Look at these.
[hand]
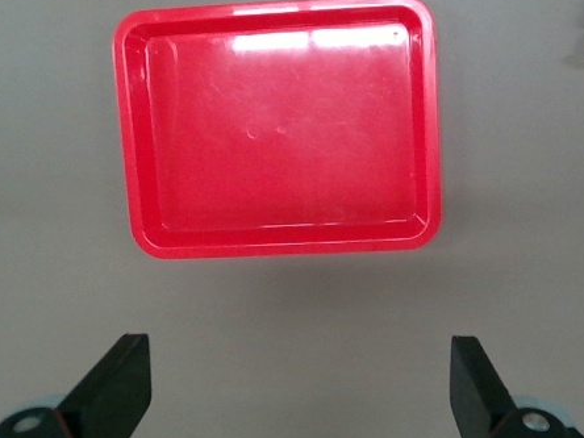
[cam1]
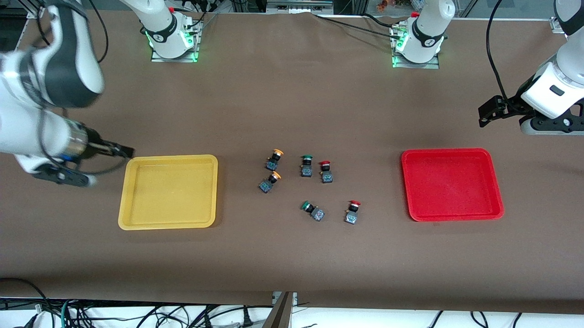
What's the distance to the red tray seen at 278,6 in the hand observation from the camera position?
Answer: 20.8 inches
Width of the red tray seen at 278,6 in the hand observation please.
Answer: 13.4 inches
